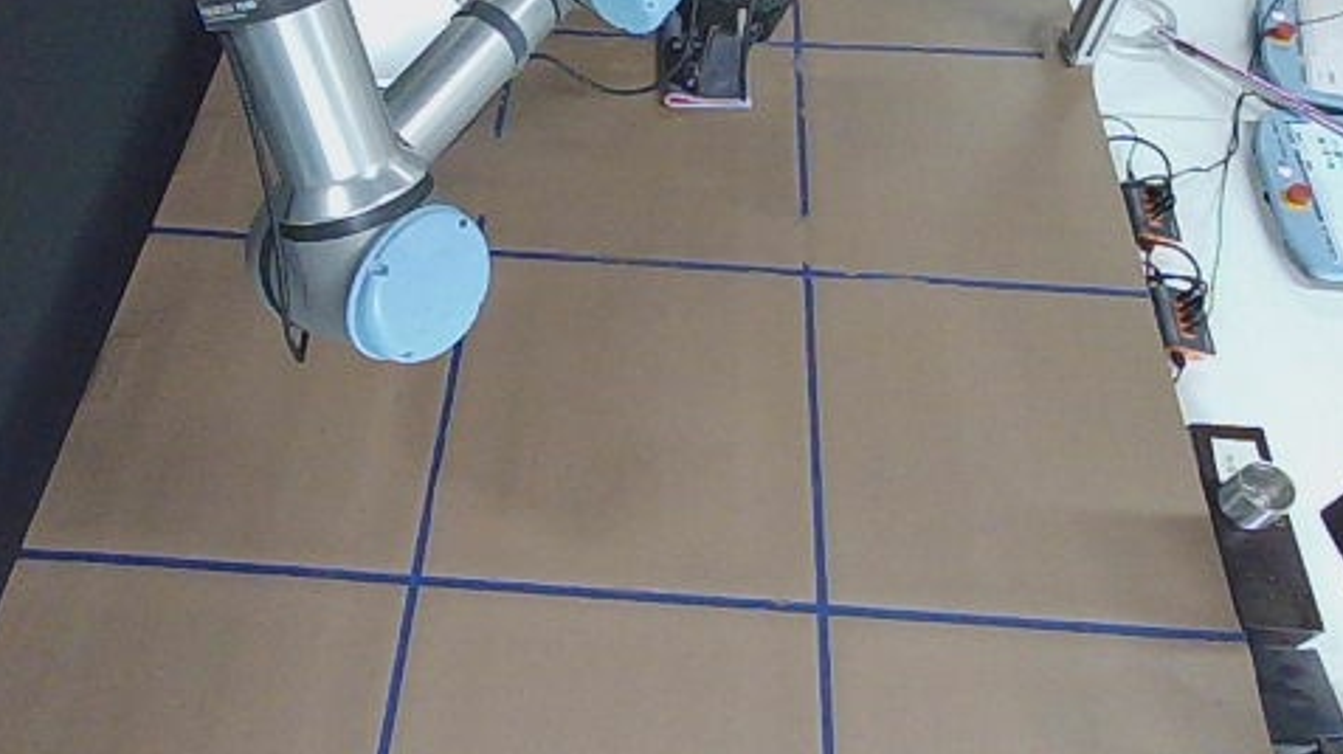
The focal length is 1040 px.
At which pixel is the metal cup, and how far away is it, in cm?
(1251, 496), 107.8 cm
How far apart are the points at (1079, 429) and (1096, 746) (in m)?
0.33
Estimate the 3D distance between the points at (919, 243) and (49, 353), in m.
1.06
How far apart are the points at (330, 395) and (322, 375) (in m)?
0.03
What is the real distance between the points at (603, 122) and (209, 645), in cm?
77.6
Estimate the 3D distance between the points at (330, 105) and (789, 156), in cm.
78.3
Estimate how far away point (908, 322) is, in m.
1.20
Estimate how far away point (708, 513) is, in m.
1.06
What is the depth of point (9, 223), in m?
1.13
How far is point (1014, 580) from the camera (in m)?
1.02
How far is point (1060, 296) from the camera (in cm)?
121.7
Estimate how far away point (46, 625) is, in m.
1.00
